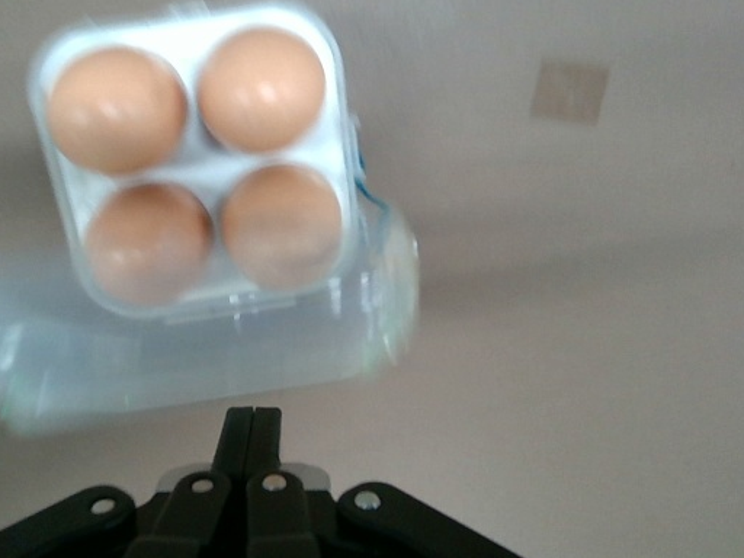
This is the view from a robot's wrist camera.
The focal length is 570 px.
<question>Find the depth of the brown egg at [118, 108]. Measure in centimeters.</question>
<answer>The brown egg at [118, 108] sits about 17.5 centimeters away.</answer>
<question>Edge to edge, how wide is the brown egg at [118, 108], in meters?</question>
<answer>Probably around 0.045 meters.</answer>
